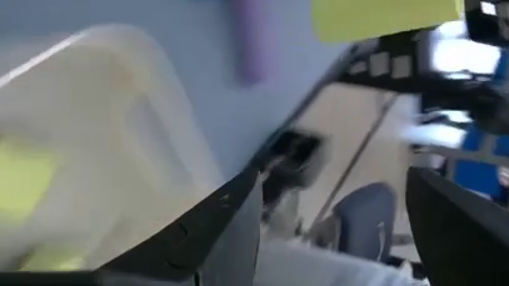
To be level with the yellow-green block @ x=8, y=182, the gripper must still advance 5 centimeters.
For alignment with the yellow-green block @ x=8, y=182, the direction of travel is left.
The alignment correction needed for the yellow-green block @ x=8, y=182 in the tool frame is 13 centimeters to the left and 3 centimeters down.
